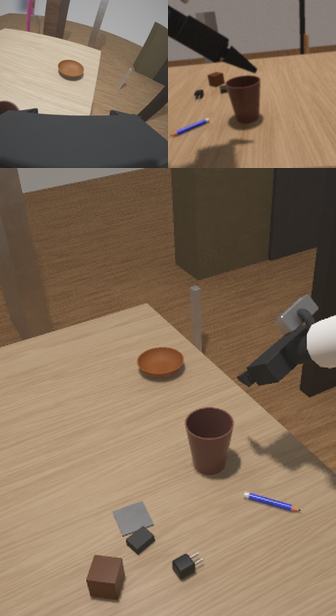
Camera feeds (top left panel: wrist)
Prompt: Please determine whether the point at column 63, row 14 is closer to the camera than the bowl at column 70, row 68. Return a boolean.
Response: false

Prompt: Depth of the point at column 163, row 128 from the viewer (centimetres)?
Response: 135.7 cm

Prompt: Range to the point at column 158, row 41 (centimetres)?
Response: 172.8 cm

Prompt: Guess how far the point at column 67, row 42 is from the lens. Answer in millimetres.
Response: 662 mm

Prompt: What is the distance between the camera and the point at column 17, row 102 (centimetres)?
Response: 29.9 cm

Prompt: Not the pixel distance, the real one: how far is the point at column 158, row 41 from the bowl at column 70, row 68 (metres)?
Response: 2.104 m

